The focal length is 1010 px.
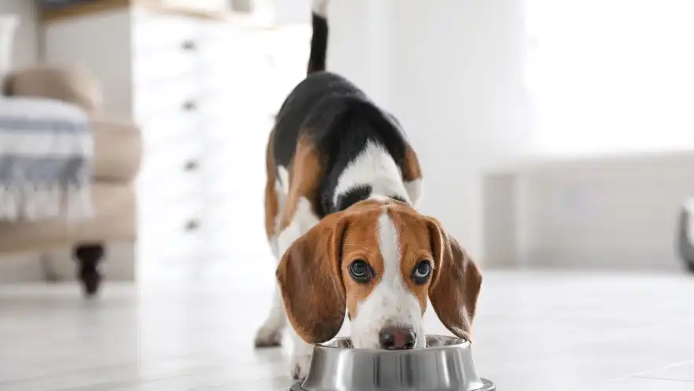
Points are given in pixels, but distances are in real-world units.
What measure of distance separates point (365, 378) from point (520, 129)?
4.03 metres

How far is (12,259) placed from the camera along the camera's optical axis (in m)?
4.73

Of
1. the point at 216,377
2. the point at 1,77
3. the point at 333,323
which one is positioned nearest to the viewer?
the point at 333,323

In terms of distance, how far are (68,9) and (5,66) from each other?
0.73 metres

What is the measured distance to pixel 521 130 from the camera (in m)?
5.13

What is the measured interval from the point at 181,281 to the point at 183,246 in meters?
0.17

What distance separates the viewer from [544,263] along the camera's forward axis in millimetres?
5136

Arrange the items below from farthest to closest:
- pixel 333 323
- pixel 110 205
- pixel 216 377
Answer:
pixel 110 205 > pixel 216 377 > pixel 333 323

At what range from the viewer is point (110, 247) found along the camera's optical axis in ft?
14.6

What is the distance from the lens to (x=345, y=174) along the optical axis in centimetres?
151

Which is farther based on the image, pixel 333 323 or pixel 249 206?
pixel 249 206

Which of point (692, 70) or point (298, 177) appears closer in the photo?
point (298, 177)

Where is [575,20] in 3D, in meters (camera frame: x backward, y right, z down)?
(-4.93, 1.12, -0.85)

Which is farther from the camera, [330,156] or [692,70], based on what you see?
[692,70]

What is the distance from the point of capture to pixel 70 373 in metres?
1.66

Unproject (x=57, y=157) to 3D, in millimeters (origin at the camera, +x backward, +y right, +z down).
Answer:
(-3159, -905, -119)

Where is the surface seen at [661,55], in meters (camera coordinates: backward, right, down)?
(-4.68, 1.46, -0.65)

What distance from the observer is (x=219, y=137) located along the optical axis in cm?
462

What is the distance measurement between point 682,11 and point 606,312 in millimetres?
2459

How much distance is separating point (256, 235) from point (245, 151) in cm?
40

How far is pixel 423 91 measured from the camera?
5.46m

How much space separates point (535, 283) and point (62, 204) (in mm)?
1786

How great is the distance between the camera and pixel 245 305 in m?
3.08
